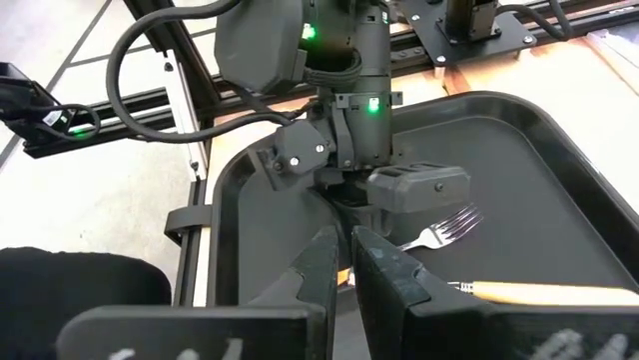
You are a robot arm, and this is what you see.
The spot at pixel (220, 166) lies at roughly 15.5 inches from the camera.
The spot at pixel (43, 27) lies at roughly 121.5 inches from the camera.
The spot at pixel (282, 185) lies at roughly 8.8 inches from the camera.
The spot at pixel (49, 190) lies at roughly 62.4 inches from the camera.
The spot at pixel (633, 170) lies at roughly 11.7 inches from the camera.
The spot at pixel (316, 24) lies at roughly 7.5 inches from the camera.
